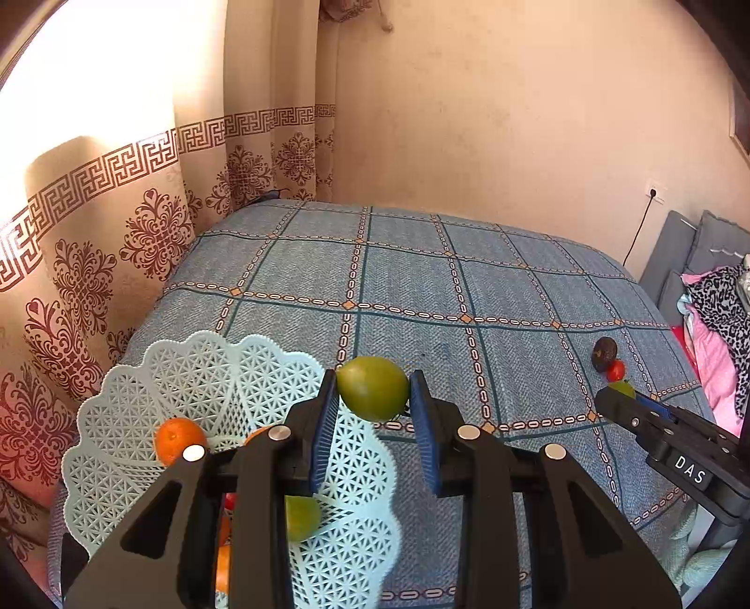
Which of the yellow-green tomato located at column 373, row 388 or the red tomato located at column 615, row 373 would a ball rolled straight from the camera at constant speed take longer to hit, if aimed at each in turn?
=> the red tomato
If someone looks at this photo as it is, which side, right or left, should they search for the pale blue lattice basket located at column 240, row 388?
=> left
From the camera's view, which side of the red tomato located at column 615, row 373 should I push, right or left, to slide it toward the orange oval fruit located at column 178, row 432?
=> right
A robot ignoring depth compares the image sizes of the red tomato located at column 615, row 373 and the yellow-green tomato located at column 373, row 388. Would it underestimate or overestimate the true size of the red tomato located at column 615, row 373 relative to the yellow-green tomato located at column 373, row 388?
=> underestimate
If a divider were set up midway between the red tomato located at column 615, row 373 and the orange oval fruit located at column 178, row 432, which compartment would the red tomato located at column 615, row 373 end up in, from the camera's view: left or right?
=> right
